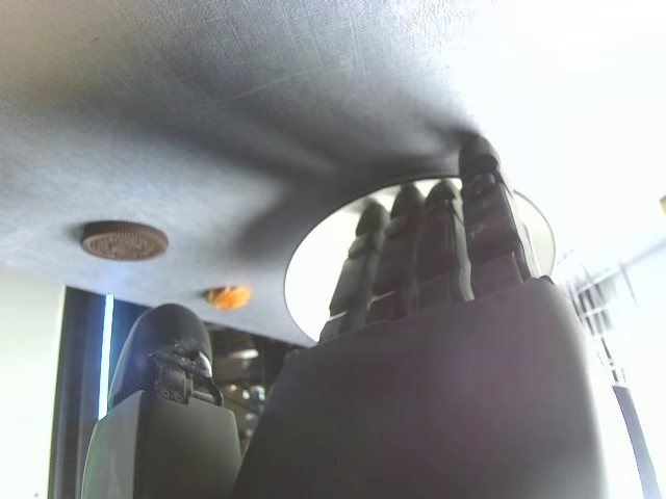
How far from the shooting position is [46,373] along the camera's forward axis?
44.2 centimetres

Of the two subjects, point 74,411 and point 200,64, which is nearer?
point 200,64

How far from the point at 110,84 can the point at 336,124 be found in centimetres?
7.9

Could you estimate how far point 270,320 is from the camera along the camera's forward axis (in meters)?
0.525

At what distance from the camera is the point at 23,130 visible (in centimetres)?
11.8

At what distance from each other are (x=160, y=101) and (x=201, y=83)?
1.7 cm

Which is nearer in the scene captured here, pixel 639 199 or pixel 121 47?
pixel 121 47

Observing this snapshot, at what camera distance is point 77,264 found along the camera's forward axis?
22.8 centimetres

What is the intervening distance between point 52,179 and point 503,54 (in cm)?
19.0

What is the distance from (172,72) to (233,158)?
4.8cm

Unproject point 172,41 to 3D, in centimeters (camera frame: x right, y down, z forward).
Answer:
(-5.4, -6.5, 9.9)

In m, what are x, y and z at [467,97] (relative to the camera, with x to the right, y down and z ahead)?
(0.046, -0.070, 0.141)

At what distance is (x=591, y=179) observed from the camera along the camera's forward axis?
0.218m

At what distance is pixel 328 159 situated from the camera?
6.51 inches

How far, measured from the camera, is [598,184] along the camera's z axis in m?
0.226

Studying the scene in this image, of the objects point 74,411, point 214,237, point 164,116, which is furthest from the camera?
point 74,411

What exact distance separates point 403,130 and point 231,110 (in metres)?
0.073

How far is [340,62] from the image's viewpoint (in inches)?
4.59

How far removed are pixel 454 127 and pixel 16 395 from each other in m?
0.577

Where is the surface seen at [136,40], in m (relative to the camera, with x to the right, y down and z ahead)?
(-0.063, -0.065, 0.096)

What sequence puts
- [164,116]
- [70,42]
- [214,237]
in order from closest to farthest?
[70,42]
[164,116]
[214,237]

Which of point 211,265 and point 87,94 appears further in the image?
point 211,265

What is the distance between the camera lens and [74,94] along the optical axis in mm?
108
